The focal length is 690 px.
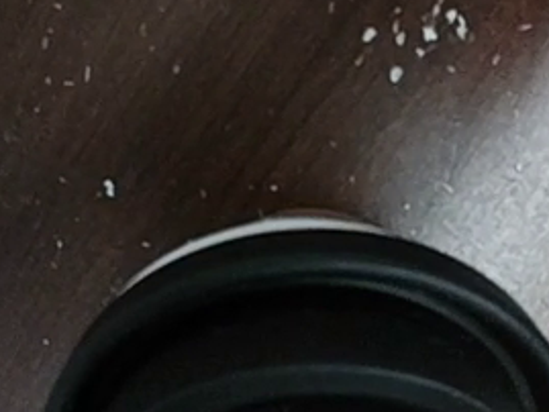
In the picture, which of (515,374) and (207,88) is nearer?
(515,374)

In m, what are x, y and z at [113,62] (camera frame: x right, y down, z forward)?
(-0.047, -0.041, 0.192)

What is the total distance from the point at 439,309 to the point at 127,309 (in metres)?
0.042

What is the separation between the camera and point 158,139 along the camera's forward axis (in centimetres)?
19.5

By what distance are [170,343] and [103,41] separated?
0.126 m

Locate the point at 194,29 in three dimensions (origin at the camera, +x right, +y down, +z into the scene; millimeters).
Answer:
(-23, -50, 189)

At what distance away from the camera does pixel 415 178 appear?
0.626 ft

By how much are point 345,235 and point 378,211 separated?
0.101 metres

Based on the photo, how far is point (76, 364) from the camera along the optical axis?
0.094m

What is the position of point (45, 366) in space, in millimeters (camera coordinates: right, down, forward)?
(-73, 51, 208)

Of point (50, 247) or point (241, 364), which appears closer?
point (241, 364)

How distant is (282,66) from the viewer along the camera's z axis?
189 millimetres

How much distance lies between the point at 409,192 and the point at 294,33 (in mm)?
55

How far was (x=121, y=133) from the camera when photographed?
0.195 meters

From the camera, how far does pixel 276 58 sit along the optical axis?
0.189m

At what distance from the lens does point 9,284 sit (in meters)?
0.205

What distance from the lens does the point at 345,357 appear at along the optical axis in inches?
3.15

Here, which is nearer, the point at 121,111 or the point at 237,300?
the point at 237,300

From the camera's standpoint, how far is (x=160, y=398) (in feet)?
0.267

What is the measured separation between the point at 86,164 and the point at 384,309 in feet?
0.430
